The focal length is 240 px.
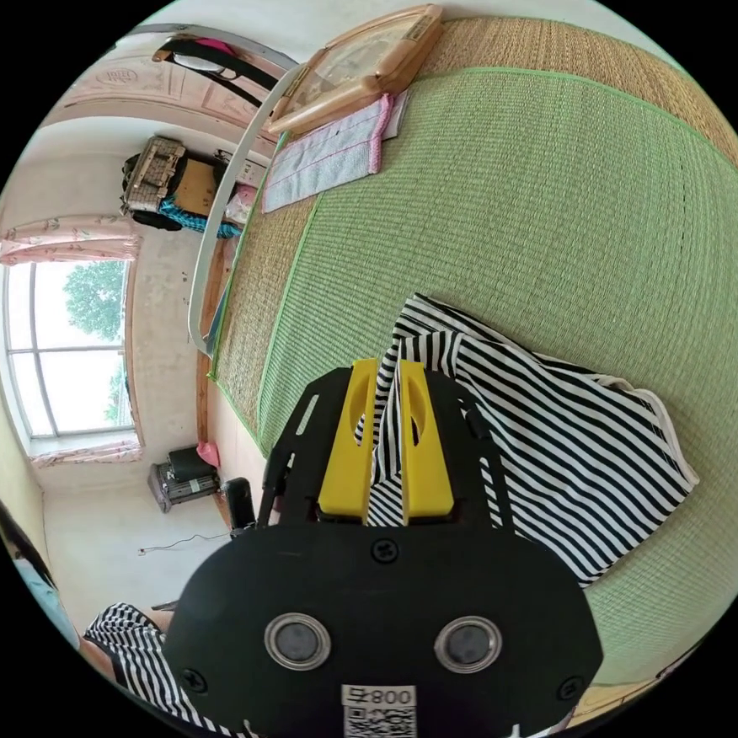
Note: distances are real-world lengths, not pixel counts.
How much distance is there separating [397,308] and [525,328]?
6.21 inches

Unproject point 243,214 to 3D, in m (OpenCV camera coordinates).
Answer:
(-1.080, -1.277, 1.577)

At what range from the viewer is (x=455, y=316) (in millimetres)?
240

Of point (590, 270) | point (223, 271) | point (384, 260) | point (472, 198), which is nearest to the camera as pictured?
point (590, 270)

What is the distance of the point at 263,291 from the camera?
1.719 ft

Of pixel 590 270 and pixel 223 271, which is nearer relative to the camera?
pixel 590 270

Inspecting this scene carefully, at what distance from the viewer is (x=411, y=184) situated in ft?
0.881

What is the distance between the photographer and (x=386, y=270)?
1.005 feet

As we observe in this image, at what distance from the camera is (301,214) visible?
42.6cm

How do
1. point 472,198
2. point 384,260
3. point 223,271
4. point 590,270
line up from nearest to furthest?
point 590,270 → point 472,198 → point 384,260 → point 223,271

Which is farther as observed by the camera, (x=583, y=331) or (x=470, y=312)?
(x=470, y=312)

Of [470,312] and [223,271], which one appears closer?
[470,312]

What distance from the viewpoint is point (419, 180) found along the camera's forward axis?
260 mm

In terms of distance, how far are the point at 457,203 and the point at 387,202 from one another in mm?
110

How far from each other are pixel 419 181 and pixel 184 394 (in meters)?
3.476

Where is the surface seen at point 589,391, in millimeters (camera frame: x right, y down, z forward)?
(191, 20, 149)

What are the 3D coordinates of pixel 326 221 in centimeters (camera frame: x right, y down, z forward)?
(-8.1, -26.4, 37.6)

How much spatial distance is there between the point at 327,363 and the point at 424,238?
241 millimetres

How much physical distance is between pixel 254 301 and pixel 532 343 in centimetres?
59.6

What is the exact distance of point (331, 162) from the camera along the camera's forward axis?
1.135 ft

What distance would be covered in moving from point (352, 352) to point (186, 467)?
3.771 meters

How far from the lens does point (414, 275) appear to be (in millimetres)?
280

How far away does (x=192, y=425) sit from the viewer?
279.1 cm
